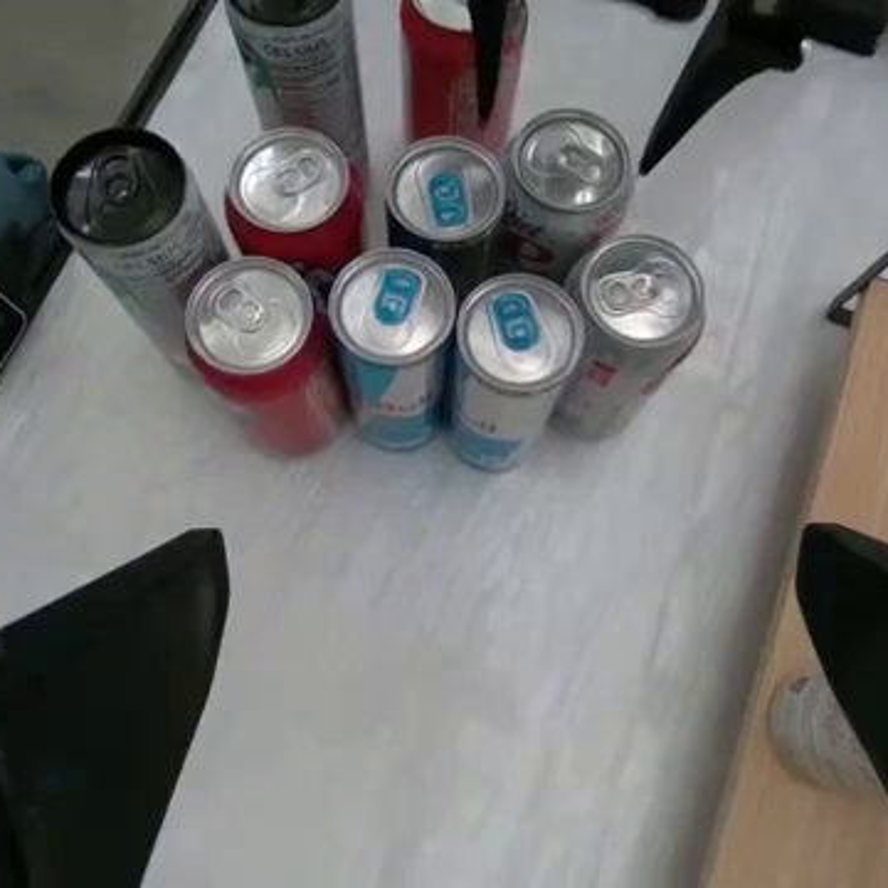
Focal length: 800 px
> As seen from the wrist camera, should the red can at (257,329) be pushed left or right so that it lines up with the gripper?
right
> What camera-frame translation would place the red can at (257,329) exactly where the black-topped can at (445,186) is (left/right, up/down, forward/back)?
8 centimeters to the right, 6 centimeters up and 1 centimeter forward
